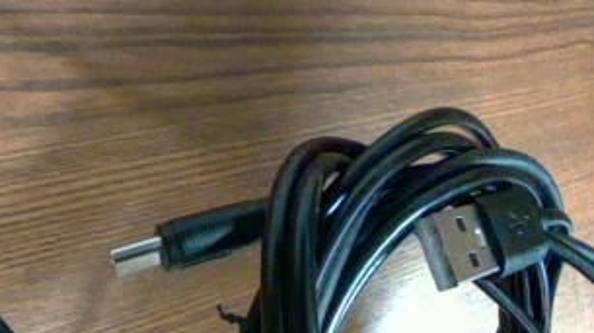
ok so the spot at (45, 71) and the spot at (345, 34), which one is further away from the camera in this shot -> The spot at (345, 34).
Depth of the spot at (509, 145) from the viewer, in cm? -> About 31.3 cm.
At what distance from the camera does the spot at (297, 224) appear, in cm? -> About 10.1 cm.
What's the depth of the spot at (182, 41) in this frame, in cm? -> About 20.9 cm.
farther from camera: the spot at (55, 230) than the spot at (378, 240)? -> Yes.
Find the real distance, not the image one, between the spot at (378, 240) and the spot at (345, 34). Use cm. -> About 15.1 cm.
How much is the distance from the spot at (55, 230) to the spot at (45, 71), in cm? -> About 4.6 cm.
